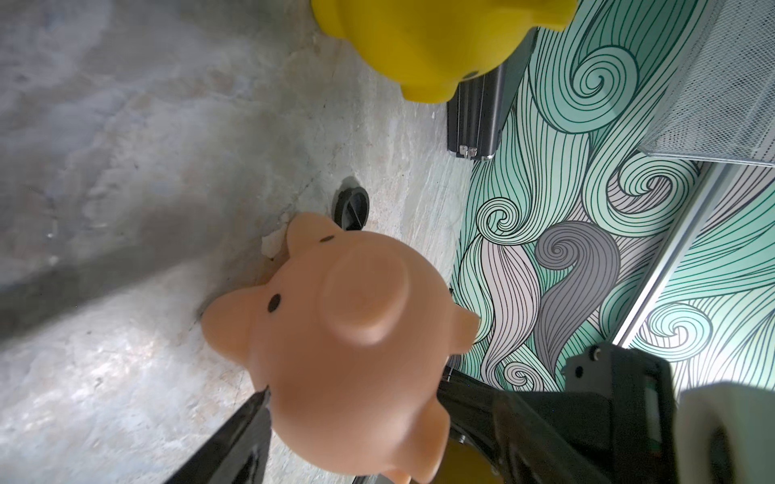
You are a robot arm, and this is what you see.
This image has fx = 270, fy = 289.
Q: I need the offset from my fingertips to the peach piggy bank at (x=353, y=326) along my own left/right, up/down and forward/back axes. (Unit: inches)
A: 0.4 inches to the left; 0.8 inches up; 0.5 inches forward.
